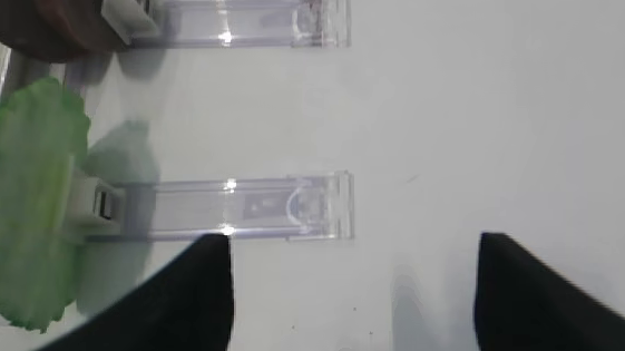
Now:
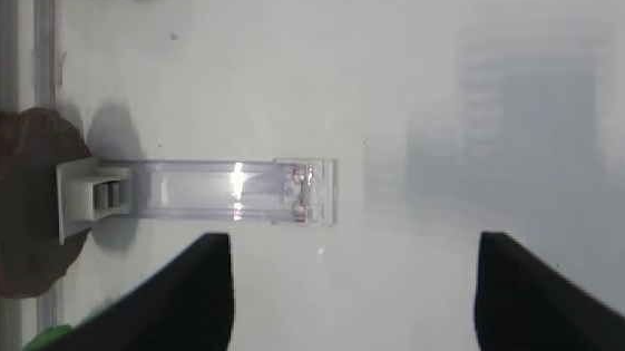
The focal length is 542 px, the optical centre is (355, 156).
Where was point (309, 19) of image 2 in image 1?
out of view
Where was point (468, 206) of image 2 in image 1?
[470, 25]
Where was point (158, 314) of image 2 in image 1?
on the gripper
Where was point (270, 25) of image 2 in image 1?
out of view
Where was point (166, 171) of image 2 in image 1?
[196, 7]
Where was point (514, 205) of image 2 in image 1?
[511, 22]
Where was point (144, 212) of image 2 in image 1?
[171, 40]
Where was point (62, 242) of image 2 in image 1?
[102, 6]
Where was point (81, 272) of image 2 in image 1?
[103, 94]
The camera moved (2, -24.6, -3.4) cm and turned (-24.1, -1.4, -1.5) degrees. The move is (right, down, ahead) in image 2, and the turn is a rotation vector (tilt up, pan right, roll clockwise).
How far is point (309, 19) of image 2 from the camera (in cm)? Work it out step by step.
Match in image 1: out of view, so can't triangulate
Estimated depth ≈ 31.2 cm
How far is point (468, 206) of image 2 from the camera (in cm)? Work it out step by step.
Match in image 1: (470, 25)
Lens distortion: small
With the camera's turn undone = (470, 25) rotated by (24.1, 1.4, 1.5) degrees = (520, -260)
Disparity in y = -260 - 206 = -466 px
Pixels from centre = -260 - 156 = -416 px
Depth = (focal length * move down - pixels from centre * move ahead) / disparity = (542 * (-24.6) - (-416) * (-3.4)) / (-466) = (-13333.2 - 1414.4) / (-466) = -14747.6 / (-466) = 31.6 cm
